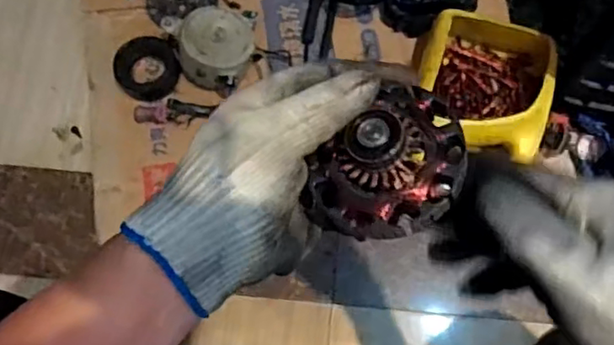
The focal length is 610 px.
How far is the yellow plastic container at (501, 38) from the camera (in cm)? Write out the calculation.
Endpoints: (413, 60), (553, 99)
Real size ≈ 20.6 cm
Size in the image = √((553 − 413)² + (99 − 60)²) = 145 px
Depth = focal length × real size / size in the image = 610 × 20.6 / 145 = 86.7 cm
